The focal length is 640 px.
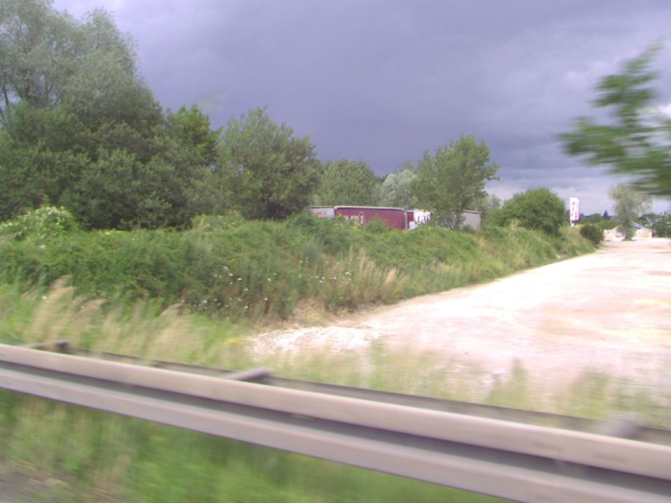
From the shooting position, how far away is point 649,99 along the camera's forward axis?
3945 millimetres

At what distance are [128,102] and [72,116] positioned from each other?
123 inches

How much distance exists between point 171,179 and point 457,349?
18.5 m

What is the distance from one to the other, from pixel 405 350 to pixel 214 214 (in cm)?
1811

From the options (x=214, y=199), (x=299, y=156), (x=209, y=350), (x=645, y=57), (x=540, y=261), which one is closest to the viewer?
(x=645, y=57)

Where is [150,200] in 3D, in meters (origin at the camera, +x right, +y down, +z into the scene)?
(-8.40, -2.24, 29.59)

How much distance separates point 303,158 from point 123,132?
13.0 metres

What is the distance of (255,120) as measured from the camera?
38.4 meters

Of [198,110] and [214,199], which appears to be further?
[198,110]

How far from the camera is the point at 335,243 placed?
31293mm

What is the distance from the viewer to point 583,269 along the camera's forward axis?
4915 cm

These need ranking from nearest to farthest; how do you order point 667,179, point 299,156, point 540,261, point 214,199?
1. point 667,179
2. point 214,199
3. point 299,156
4. point 540,261

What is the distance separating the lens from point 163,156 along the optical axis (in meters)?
32.5

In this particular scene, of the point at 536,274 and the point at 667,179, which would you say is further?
the point at 536,274

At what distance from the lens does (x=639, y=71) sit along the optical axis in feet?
13.3

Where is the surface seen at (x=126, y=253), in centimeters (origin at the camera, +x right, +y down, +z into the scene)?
(-594, 5, 1859)

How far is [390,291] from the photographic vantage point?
30.4m

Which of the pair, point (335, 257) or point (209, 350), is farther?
point (335, 257)

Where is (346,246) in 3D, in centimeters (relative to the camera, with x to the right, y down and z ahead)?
(60, -21, 3185)

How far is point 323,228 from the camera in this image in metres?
31.0

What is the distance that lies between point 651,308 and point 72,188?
2530 centimetres

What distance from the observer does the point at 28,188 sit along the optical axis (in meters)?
28.0

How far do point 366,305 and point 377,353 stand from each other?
10084 mm
